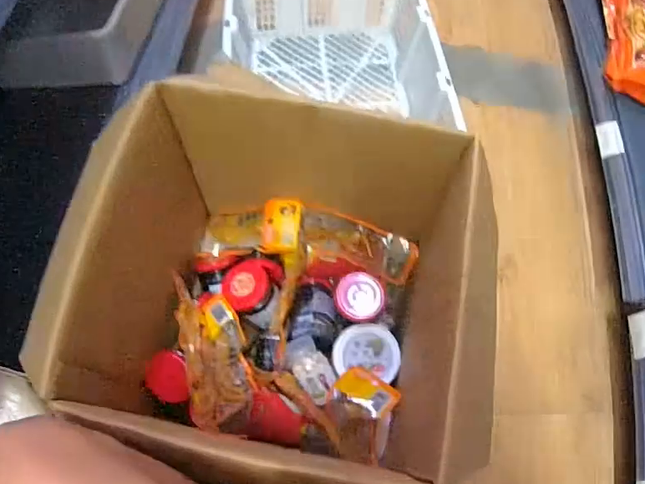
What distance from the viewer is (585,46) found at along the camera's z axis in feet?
2.808

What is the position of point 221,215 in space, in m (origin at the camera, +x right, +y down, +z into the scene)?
(-0.151, -0.040, 0.759)

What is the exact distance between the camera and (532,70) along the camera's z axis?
985mm

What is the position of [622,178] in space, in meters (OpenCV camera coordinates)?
(0.485, -0.110, 0.734)

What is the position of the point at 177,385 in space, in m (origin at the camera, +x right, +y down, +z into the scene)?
(-0.170, 0.162, 0.562)

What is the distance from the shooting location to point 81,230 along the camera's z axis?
436 mm

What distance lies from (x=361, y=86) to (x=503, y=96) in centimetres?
28.8

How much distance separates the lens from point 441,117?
76.5 centimetres

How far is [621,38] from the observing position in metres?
0.780

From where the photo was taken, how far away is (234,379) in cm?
55.9

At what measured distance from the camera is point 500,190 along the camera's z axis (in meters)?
0.885

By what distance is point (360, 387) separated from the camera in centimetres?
57.3

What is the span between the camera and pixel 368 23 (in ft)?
3.151
